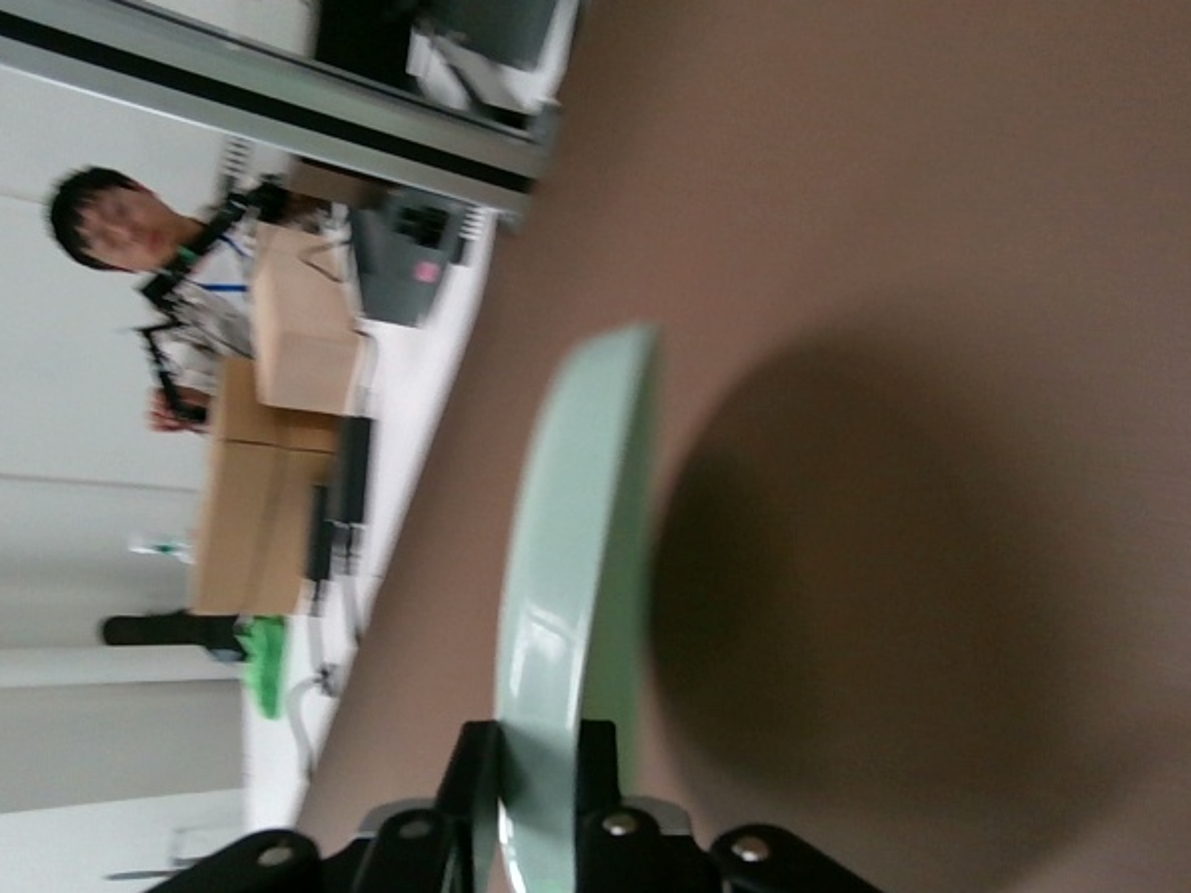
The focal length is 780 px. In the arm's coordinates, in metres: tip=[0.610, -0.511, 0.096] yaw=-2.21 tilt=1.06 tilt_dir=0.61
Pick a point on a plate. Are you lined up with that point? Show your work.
Plate: at (574, 588)
Where the gripper would land if lowered vertically: (858, 727)
Offset right in the picture ~ 0.015 m (measured parallel to the ground, though from here the point appears left of the landing spot)
Offset up in the picture ~ 0.037 m
Picture right, in the arm's axes = (cos(yaw), sin(yaw)) = (cos(-2.21), sin(-2.21)) = (-0.597, -0.803)
Picture up, in the arm's axes = (-sin(yaw), cos(yaw)) = (0.803, -0.597)
Move = offset right * picture right + offset up * picture up = 0.015 * (-0.597, -0.803) + 0.037 * (0.803, -0.597) = (0.021, -0.034) m
Goal = tip + move = (0.610, -0.511) + (0.021, -0.034) = (0.631, -0.545) m
Distance to move = sqrt(0.021**2 + (-0.034)**2) = 0.040 m
Lined up (within 0.02 m)? 0.040 >= 0.02, so no
